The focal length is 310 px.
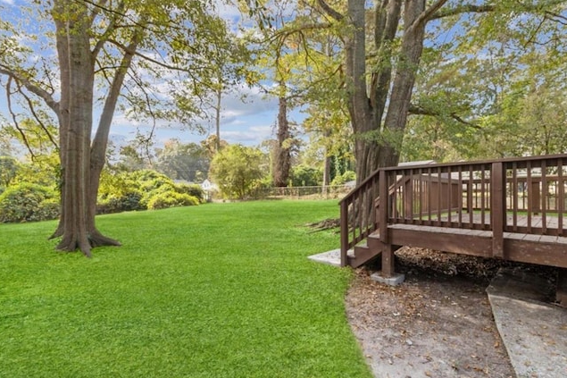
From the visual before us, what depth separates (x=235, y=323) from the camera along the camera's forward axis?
2.65 meters

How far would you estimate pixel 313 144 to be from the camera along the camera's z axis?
1677 centimetres

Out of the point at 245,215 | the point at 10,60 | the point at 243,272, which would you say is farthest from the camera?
the point at 245,215

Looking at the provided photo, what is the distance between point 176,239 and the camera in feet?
21.4

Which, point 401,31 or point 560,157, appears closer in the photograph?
point 560,157

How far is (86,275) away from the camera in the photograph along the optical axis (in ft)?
13.2

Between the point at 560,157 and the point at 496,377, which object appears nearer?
the point at 496,377

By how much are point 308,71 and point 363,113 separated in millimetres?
3192

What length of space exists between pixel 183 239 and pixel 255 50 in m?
4.22

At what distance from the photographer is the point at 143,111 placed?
7.52 metres

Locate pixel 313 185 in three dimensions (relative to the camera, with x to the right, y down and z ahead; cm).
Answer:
(251, -29, 2518)

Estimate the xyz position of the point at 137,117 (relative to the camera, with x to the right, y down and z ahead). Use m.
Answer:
(-3.72, -1.82, 7.77)

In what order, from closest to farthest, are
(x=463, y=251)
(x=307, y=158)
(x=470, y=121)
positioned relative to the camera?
(x=463, y=251), (x=470, y=121), (x=307, y=158)

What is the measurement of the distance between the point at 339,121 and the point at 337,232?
3985 millimetres

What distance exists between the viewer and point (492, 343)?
7.76ft

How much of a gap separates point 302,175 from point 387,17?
17.7m

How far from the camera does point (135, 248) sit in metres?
5.65

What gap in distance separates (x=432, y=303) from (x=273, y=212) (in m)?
8.18

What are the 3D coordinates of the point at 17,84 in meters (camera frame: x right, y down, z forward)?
(-6.41, -2.52, 7.36)

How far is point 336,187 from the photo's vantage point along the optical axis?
20.2 meters

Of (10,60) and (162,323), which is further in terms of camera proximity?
(10,60)

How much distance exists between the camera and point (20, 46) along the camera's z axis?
22.5 feet

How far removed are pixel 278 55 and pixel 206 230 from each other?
15.4 ft
